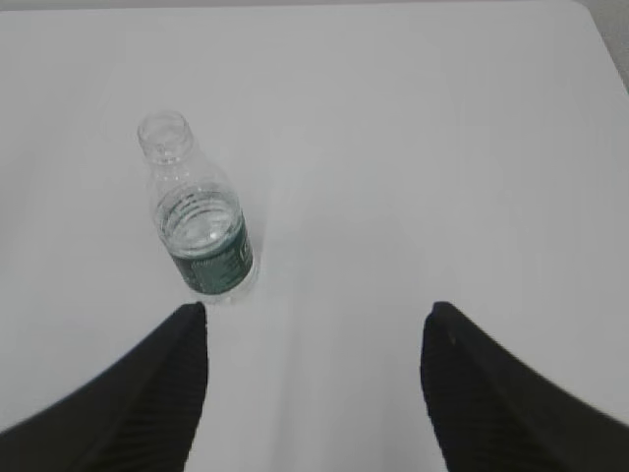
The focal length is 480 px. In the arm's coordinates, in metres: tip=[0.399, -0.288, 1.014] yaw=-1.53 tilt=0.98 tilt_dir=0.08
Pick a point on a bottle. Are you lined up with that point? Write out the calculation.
Bottle: pixel (199, 221)
Spot straight below the gripper: (324, 448)
Gap right in the picture: about -0.080 m
Gap up in the picture: about 0.126 m
Picture right, in the arm's axes = (cos(yaw), sin(yaw)) = (cos(-1.53), sin(-1.53)) = (0.041, -0.999)
Picture up, in the arm's axes = (-sin(yaw), cos(yaw)) = (0.999, 0.041)
Move = gap right * picture right + gap up * picture up = -0.080 * (0.041, -0.999) + 0.126 * (0.999, 0.041) = (0.123, 0.085) m
Goal = tip + move = (0.399, -0.288) + (0.123, 0.085) = (0.522, -0.203) m
Length of the move = sqrt(0.123^2 + 0.085^2) = 0.150 m
Lined up (within 0.02 m)? 0.150 >= 0.02, so no
